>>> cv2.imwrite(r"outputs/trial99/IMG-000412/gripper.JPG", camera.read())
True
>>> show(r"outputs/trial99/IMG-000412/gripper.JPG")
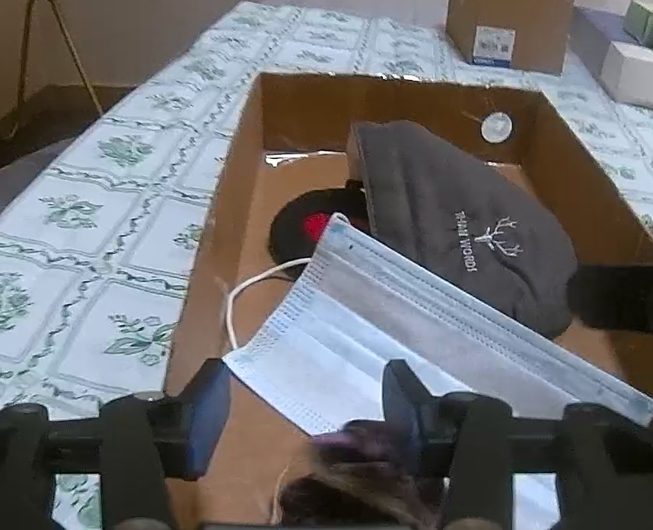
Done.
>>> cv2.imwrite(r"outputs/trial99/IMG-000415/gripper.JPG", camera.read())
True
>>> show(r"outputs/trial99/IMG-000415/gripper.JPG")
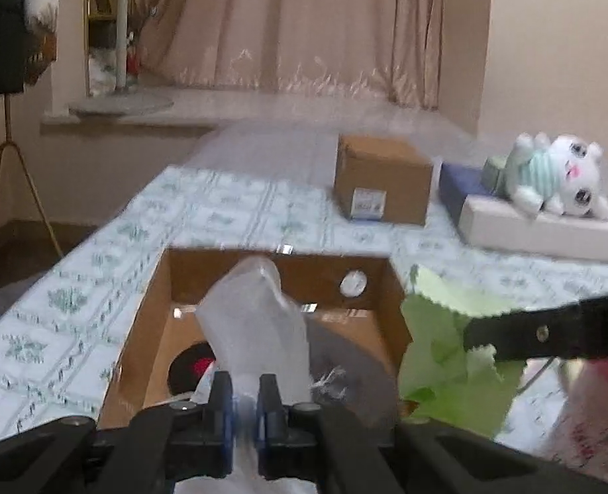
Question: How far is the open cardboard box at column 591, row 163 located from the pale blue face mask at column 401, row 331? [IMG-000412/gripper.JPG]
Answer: 6.5 in

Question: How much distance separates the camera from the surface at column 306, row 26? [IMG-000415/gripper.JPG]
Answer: 83.6 in

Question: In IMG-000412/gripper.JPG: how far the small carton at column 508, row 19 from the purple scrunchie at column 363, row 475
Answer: 23.4 in

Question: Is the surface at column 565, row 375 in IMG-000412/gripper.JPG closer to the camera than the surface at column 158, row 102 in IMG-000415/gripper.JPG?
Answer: Yes

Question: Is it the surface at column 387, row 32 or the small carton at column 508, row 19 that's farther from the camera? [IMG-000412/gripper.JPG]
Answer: The surface at column 387, row 32

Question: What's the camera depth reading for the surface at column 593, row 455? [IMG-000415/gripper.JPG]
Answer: 10.4 in

